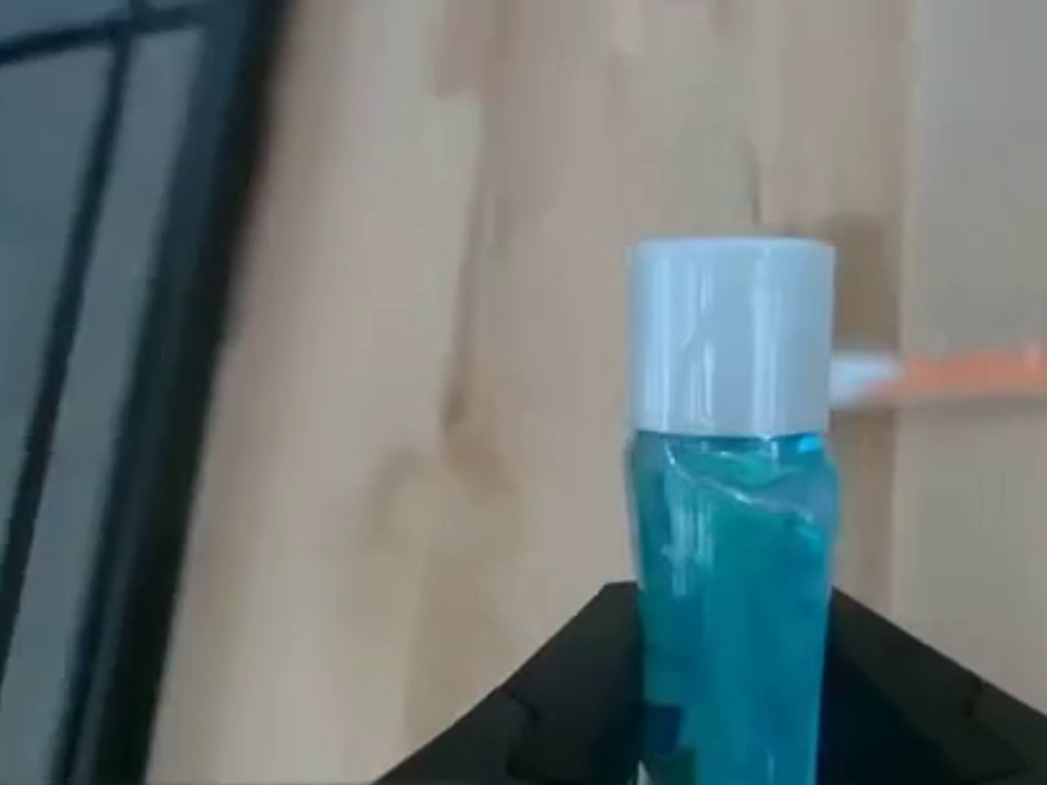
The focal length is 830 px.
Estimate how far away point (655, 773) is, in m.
0.088
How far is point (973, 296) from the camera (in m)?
0.204
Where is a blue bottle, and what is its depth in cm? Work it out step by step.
Location: (730, 581)
Edge pixels: (638, 579), (831, 580)
Size in the image = √((831 - 638)² + (580 - 579)²) = 193 px
Physical size ≈ 2.0 cm
Distance = focal length · physical size / size in the image = 830 · 2.0 / 193 = 8.6 cm
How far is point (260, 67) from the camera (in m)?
0.306
